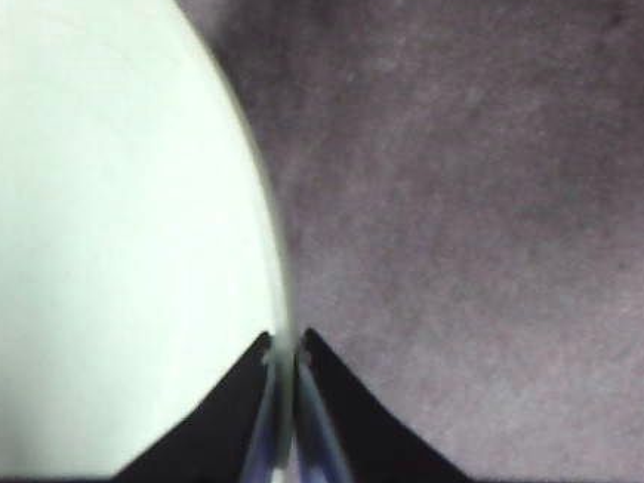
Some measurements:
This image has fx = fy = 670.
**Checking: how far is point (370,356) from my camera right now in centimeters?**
Somewhere near 30.1 centimeters.

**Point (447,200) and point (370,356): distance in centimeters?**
Just about 7.7 centimeters.

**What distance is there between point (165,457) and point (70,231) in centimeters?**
That's roughly 12.7 centimeters.

